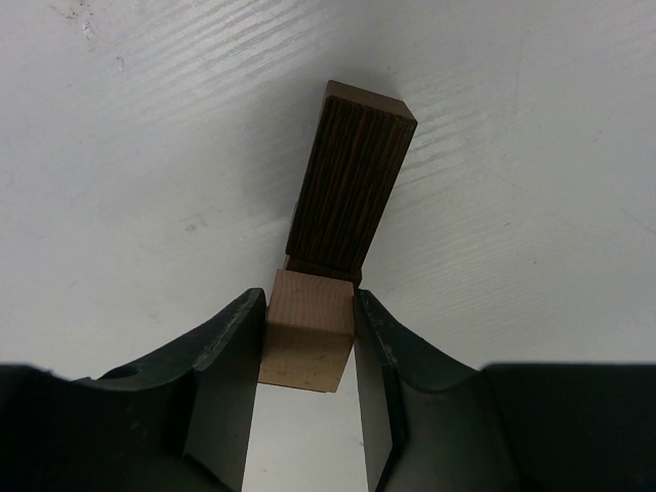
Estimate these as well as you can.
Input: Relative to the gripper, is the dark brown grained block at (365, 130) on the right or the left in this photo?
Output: right
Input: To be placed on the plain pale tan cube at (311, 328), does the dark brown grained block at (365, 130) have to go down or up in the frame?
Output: down
